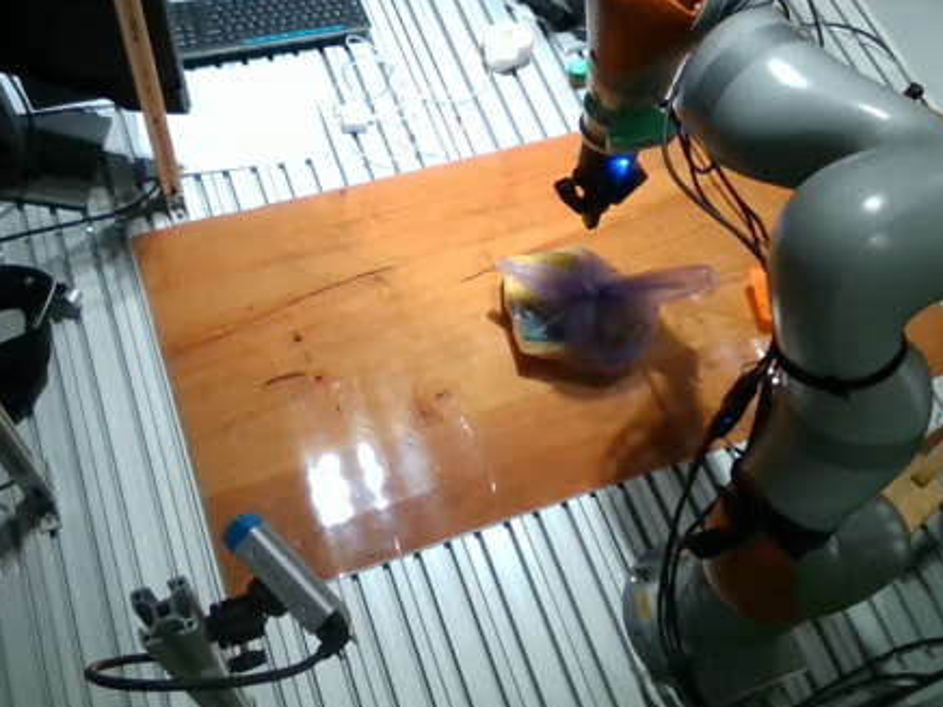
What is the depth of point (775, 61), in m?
0.859
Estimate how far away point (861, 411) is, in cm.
83.5
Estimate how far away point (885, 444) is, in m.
0.854
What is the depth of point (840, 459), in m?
0.872
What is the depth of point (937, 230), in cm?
73.1
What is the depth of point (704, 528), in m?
0.997
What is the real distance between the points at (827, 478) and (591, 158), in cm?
50.6
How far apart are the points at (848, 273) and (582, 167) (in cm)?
54.4
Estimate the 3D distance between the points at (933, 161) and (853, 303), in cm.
12.9
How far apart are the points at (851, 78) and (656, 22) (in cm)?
22.6
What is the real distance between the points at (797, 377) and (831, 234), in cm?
16.6
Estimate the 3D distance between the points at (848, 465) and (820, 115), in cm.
30.8
